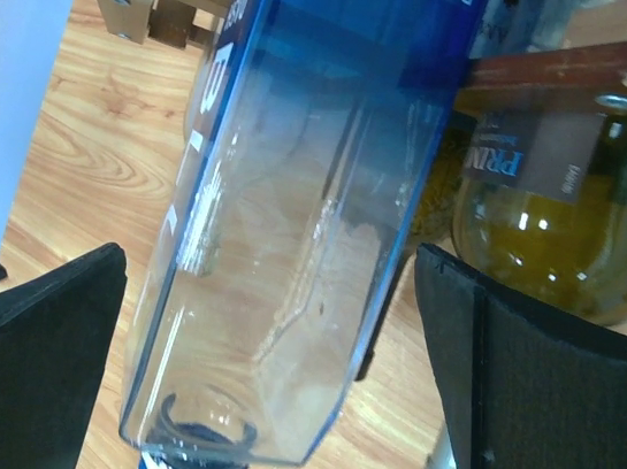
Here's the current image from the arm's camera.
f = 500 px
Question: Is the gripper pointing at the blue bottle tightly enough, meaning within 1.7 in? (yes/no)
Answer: No

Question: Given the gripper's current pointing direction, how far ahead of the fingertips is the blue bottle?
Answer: About 0.9 in, forward only.

